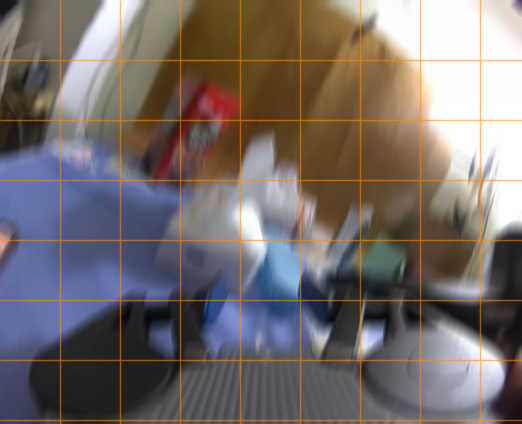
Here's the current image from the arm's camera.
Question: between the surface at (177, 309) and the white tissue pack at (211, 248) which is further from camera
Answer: The white tissue pack at (211, 248)

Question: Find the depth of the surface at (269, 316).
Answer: Around 8.4 inches

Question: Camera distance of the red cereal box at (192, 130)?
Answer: Around 13.4 inches

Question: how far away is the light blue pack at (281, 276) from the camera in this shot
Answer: Around 9.0 inches

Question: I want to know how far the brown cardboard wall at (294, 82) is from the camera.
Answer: Around 17.6 inches

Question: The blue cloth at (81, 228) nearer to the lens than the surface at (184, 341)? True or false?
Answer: False

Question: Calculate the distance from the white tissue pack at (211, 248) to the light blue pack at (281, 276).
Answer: Around 2.9 inches

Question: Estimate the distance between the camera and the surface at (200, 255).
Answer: Around 7.7 inches

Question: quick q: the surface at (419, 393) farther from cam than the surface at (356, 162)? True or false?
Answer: False

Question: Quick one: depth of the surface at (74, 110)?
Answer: Around 14.8 inches

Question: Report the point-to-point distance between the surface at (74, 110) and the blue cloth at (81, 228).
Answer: Around 16.9 inches

